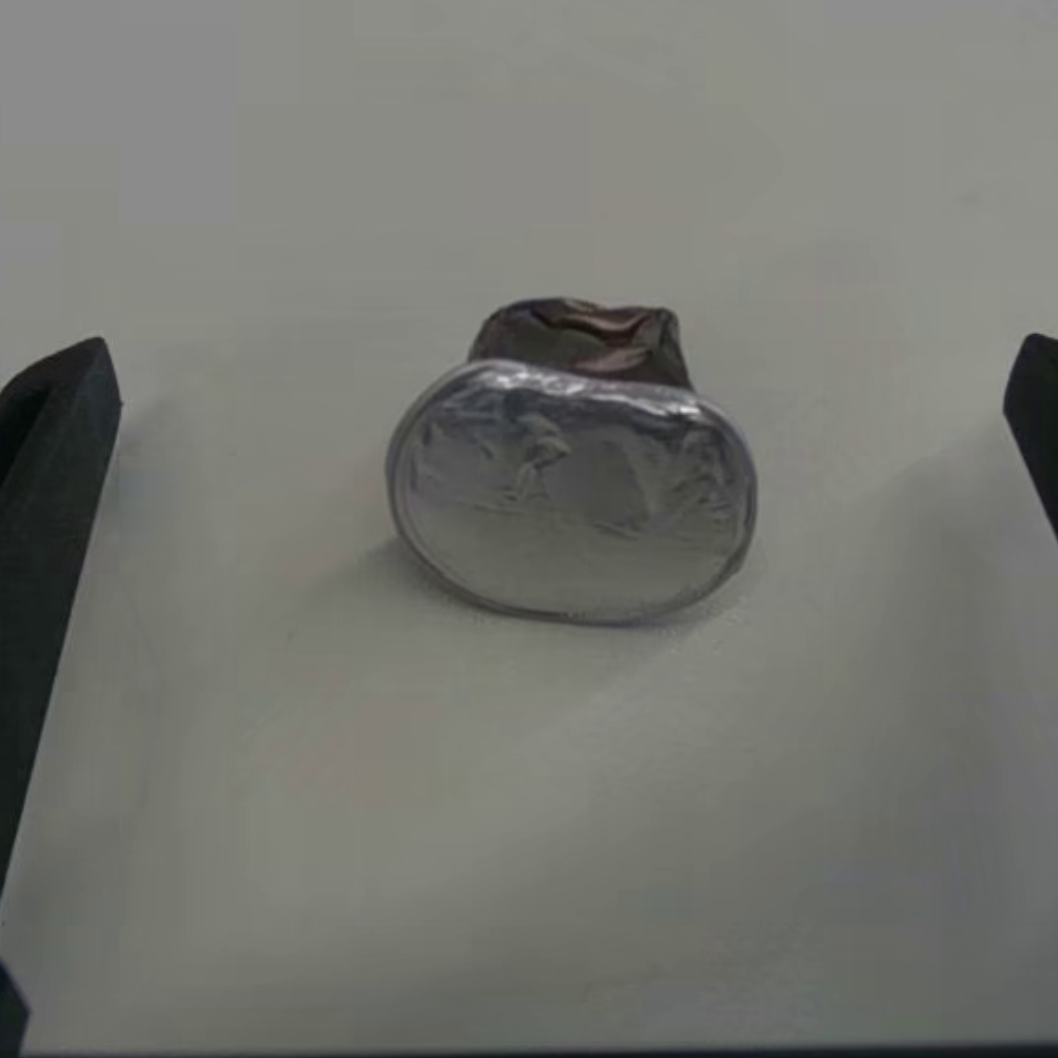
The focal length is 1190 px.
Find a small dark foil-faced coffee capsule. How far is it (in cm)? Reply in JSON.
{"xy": [573, 473], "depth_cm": 11.2}
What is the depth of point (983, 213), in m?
0.155
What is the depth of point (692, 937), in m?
0.118
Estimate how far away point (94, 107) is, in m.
0.156
